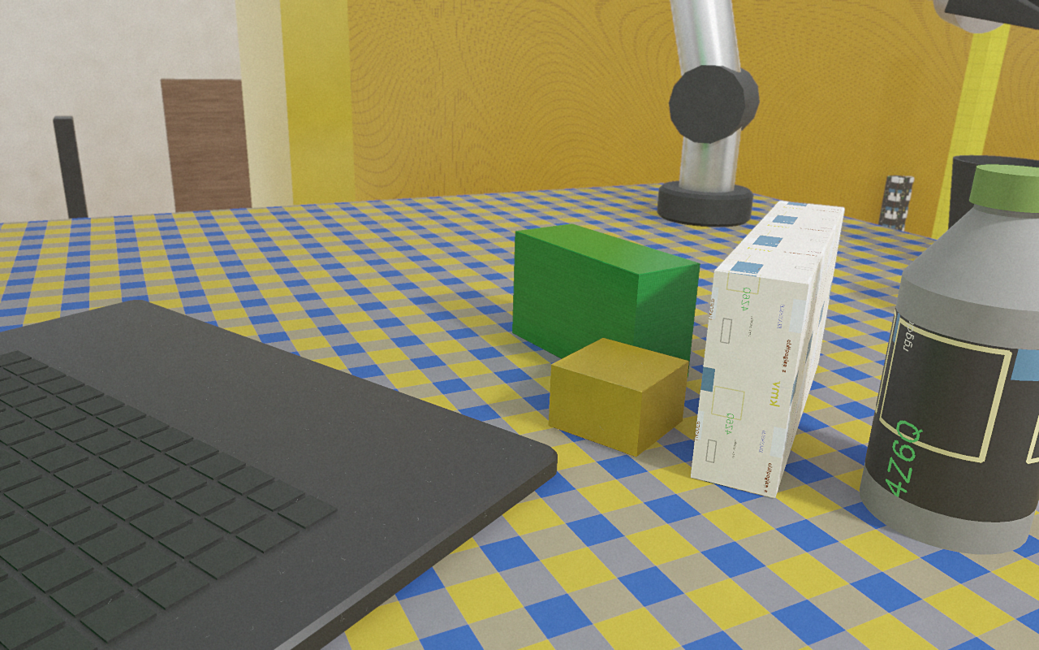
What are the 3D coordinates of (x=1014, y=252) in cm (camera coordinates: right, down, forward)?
(18.0, -2.6, 29.0)

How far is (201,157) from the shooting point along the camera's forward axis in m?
2.993

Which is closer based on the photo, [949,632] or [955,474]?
[949,632]

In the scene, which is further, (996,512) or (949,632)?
(996,512)

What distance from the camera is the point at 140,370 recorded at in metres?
0.435

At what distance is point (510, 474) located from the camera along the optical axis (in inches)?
13.47

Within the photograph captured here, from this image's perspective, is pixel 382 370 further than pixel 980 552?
Yes

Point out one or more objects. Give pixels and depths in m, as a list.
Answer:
- box (764, 346): 0.333 m
- block (618, 395): 0.381 m

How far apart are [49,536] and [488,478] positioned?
16.5cm

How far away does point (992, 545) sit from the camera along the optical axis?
1.037 ft

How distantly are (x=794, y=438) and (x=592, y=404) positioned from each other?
0.106 meters

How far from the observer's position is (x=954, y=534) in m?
0.317

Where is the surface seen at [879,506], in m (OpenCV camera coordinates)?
(0.153, 0.077, 0.338)

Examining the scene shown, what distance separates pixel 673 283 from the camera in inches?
17.54

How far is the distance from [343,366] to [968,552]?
0.333m

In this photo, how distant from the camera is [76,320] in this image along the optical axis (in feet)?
1.656

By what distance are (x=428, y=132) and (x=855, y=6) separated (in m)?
2.357

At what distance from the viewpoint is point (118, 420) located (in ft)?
1.233
